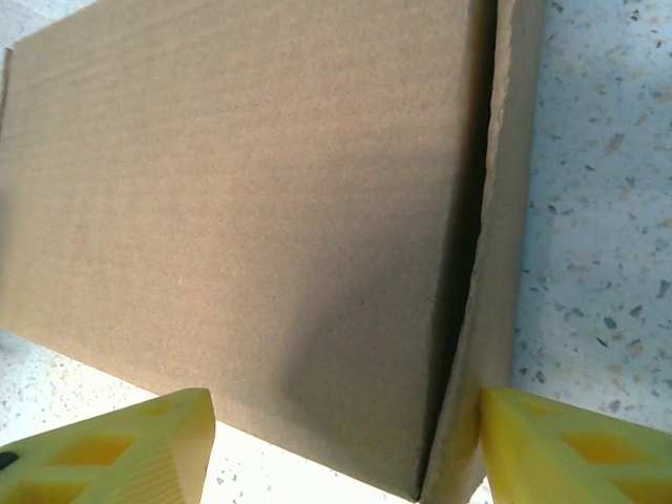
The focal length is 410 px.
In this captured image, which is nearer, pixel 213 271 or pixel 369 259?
pixel 369 259

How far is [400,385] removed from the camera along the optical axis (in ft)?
0.292

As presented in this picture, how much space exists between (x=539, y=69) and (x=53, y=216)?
22.0 cm

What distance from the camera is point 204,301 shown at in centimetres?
12.9

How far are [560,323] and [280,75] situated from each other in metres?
0.110

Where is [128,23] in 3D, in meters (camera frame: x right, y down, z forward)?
(-0.090, -0.101, 0.176)

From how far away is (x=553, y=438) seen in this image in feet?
0.219

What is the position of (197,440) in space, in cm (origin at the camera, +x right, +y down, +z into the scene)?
(-2.9, 3.9, 8.5)

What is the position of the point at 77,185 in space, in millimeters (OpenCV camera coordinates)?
(-120, -33, 188)

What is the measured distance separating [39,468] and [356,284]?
6.7 cm

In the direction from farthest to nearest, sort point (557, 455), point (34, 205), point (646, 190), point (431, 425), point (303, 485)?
point (34, 205) → point (303, 485) → point (646, 190) → point (431, 425) → point (557, 455)

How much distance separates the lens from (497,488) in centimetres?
8.3

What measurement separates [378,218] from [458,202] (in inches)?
0.74

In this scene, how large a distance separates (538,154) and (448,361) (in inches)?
3.11

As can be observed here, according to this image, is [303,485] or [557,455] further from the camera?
[303,485]

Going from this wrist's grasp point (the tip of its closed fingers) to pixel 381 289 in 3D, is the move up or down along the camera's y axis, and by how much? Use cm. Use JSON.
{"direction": "up", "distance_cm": 2.7}

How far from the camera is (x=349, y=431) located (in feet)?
0.312

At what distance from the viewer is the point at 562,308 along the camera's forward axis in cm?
12.0

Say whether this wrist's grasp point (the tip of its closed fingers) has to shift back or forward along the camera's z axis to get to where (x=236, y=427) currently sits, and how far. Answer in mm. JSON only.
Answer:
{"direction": "forward", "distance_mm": 22}

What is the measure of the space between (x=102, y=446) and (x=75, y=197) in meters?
0.154

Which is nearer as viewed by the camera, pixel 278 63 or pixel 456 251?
pixel 456 251

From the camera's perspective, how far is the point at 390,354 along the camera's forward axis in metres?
0.091

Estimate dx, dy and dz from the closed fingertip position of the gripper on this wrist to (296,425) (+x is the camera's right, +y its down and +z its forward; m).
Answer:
(-0.012, 0.008, 0.011)

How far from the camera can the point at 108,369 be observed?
0.512 feet

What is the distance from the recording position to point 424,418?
8.6 cm

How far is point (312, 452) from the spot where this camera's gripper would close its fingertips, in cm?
1.7

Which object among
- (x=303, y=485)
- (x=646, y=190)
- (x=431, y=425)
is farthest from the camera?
(x=303, y=485)
